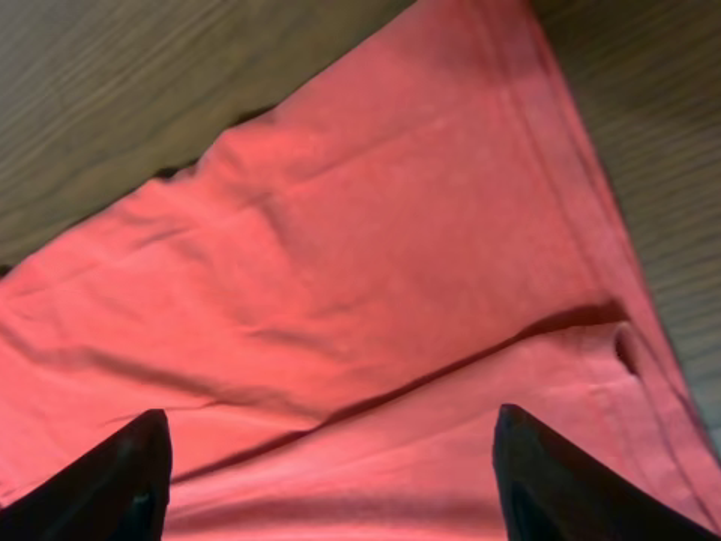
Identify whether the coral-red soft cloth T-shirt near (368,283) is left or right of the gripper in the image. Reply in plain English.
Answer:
Right for the coral-red soft cloth T-shirt near (368,283).
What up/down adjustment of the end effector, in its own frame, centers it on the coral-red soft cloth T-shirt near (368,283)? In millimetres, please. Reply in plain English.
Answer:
You'd move 32mm down.
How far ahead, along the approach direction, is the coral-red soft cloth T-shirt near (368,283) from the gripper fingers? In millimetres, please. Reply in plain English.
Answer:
The coral-red soft cloth T-shirt near (368,283): 137mm.
